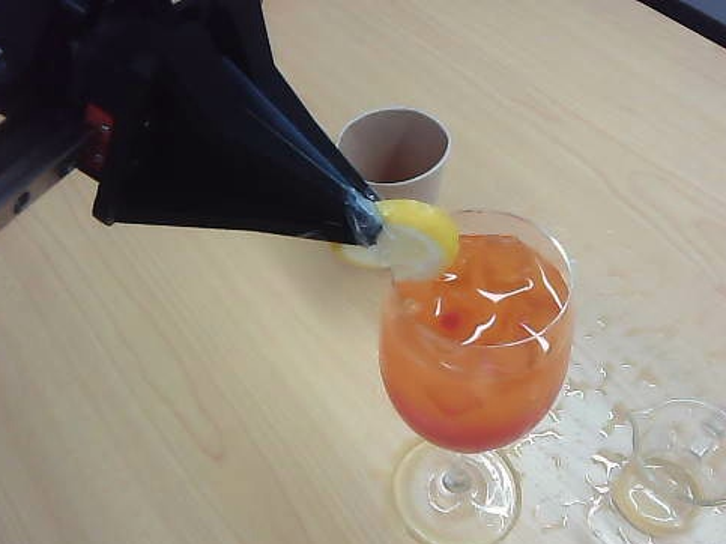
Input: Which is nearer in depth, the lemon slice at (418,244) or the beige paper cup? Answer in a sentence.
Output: In the comparison between the lemon slice at (418,244) and the beige paper cup, the closer to the camera is the lemon slice.
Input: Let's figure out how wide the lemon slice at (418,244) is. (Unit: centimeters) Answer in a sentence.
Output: The real-world width of the lemon slice at (418,244) is close to 2.8 cm.
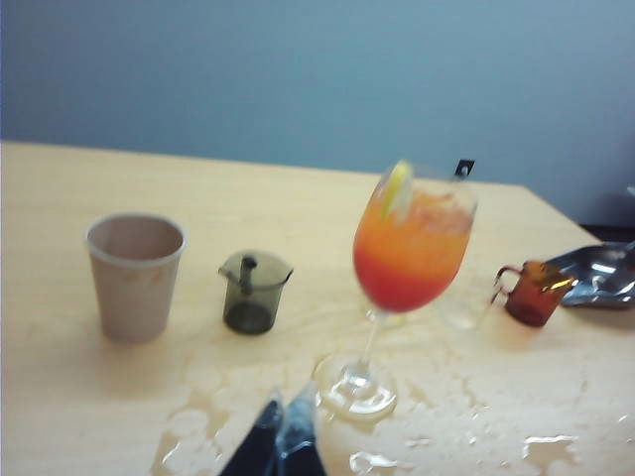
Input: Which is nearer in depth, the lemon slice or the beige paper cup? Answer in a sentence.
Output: In the comparison between the lemon slice and the beige paper cup, the closer to the camera is the lemon slice.
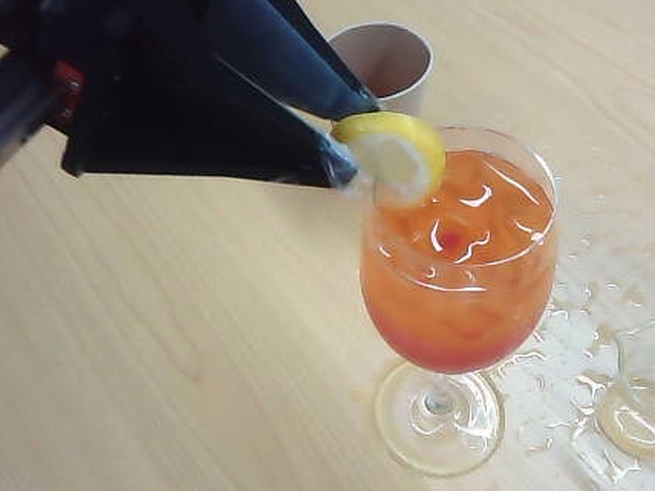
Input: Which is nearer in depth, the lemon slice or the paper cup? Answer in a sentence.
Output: In the comparison between the lemon slice and the paper cup, the closer to the camera is the lemon slice.
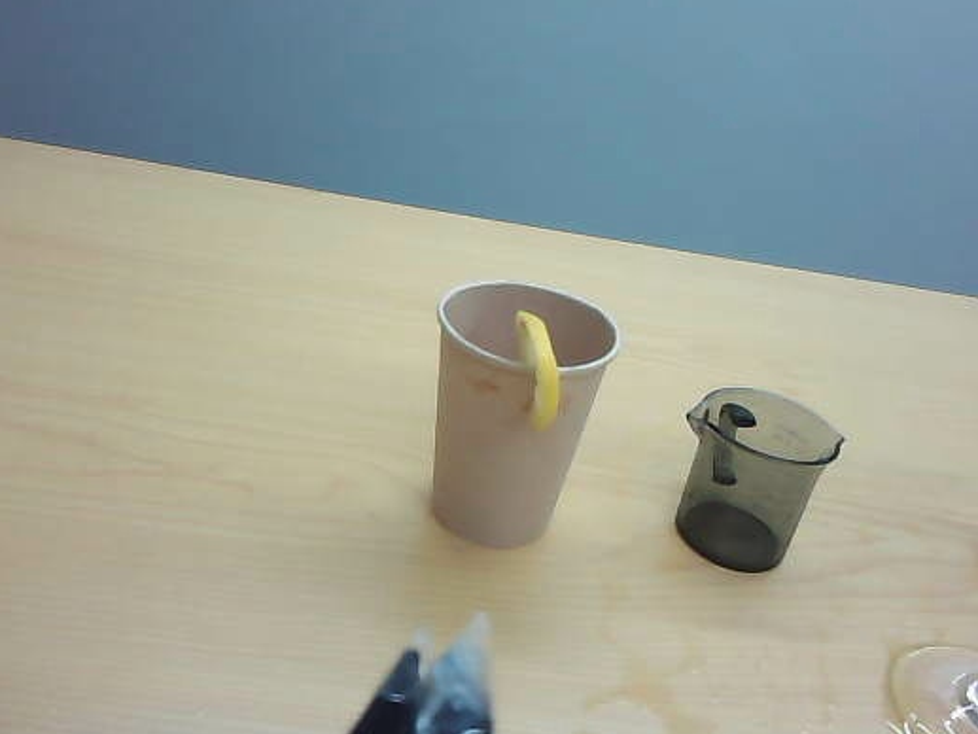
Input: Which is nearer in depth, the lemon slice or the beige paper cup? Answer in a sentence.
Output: In the comparison between the lemon slice and the beige paper cup, the closer to the camera is the lemon slice.
